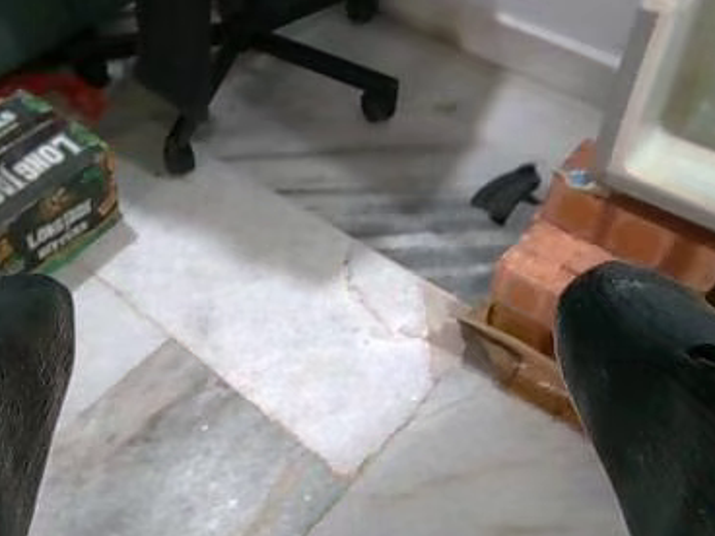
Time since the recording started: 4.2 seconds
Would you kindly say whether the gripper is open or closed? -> It is open
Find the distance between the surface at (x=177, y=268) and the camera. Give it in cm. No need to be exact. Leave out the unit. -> 105
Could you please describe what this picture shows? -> Two dark gripper fingers are held above a marble-like floor, with a printed box on the left, the wheeled base of a chair at the top, and reddish-orange blocks on the right.
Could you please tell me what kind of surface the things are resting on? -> A grey and white marble-like floor
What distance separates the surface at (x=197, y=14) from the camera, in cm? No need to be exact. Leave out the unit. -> 92
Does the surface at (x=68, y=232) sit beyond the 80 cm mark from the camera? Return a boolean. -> True
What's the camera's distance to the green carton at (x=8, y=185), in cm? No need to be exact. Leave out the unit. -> 94
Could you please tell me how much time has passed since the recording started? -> 4.2 seconds have passed since the recording started.
